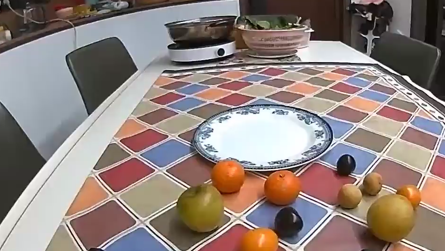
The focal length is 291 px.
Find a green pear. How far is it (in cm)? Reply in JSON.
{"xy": [200, 207], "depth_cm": 27.6}
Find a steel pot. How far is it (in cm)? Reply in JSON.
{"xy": [202, 38], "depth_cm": 91.1}
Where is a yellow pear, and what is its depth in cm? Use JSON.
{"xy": [390, 217], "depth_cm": 23.9}
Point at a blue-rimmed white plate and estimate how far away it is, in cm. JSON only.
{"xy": [263, 138], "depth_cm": 45.3}
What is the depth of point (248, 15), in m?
2.221
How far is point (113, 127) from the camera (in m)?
0.550
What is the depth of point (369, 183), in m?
0.313
